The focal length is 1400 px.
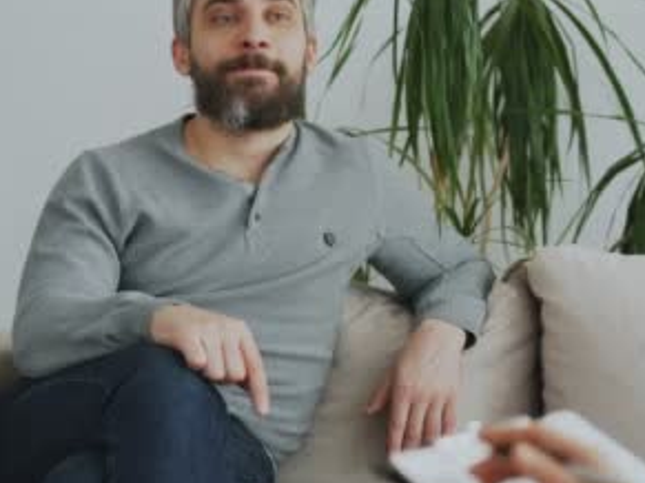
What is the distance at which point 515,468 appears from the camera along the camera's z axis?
35.5 inches

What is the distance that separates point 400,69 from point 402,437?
850mm

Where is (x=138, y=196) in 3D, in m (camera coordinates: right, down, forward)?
(-0.27, -0.07, 2.08)

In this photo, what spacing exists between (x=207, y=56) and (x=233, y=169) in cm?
19

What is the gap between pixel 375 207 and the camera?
7.09 ft

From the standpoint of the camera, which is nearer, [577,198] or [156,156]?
[156,156]

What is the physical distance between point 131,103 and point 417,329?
1.15 meters

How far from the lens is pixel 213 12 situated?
222cm

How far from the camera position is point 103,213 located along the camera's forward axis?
2057mm

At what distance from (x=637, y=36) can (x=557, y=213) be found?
39 cm

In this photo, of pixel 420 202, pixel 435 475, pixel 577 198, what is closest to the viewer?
pixel 435 475

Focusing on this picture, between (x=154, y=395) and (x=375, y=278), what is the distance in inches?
53.0

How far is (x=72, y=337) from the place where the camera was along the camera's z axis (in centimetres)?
184

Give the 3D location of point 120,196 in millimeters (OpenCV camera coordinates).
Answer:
(-299, -67, 2071)

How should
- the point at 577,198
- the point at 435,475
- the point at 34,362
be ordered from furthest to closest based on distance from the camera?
1. the point at 577,198
2. the point at 34,362
3. the point at 435,475

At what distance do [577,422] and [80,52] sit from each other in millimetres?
2106

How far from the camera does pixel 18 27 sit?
297 cm

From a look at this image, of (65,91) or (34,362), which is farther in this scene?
(65,91)

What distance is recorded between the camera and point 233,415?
6.40 ft

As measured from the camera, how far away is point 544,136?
2.57 metres

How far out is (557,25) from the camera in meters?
2.67

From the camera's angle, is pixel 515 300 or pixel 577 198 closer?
pixel 515 300

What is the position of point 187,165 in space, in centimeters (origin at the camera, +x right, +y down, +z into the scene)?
(-21, -12, 213)
